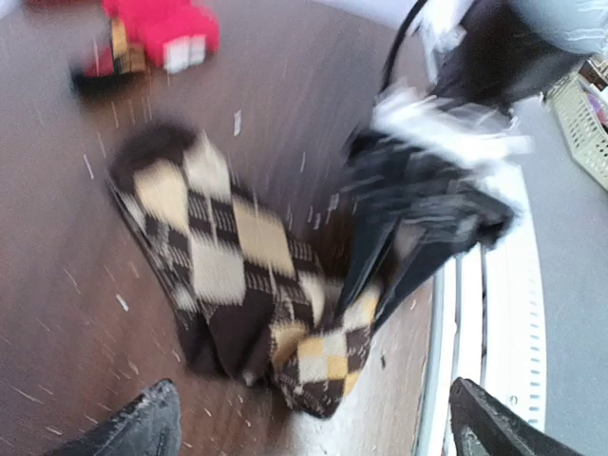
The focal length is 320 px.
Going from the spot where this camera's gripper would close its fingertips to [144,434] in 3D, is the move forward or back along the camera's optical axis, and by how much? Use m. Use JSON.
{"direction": "back", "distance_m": 0.024}

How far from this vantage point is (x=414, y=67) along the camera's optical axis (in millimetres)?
397

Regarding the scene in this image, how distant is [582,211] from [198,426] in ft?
1.77

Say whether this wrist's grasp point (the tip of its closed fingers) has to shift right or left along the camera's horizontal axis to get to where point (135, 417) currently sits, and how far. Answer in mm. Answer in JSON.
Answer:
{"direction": "left", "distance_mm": 48}

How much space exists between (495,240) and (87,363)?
0.24 meters

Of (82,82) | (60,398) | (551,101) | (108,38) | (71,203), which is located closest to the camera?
(60,398)

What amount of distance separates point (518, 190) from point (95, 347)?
432mm

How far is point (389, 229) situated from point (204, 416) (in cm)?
14.7

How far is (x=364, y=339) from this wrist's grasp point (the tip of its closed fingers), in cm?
7.4

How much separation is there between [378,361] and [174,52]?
32.6cm

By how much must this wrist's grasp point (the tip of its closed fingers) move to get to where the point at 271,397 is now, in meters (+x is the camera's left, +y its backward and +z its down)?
(0.025, -0.077, 0.042)

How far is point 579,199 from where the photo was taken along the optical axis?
1.233 ft

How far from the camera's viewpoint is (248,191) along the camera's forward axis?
231mm

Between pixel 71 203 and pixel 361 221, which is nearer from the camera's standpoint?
pixel 361 221

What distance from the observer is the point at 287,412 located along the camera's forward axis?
0.551 ft

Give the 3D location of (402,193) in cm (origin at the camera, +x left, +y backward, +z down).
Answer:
(-4.3, -15.0, -2.1)

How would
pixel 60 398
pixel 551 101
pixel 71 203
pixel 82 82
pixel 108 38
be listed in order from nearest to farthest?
pixel 60 398 < pixel 71 203 < pixel 82 82 < pixel 108 38 < pixel 551 101

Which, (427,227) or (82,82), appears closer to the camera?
(427,227)

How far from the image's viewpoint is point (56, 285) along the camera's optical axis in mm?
161

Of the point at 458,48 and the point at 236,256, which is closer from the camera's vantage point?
the point at 458,48

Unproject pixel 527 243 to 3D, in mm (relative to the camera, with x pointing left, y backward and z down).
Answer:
(-228, -288, 7)

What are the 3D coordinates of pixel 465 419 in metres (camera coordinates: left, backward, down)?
(-0.048, -0.081, 0.057)

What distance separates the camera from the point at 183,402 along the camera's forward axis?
0.15 m

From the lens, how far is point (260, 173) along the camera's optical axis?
0.24 meters

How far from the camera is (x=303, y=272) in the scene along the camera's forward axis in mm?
207

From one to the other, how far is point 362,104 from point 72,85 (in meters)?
0.31

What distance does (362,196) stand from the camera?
0.16 m
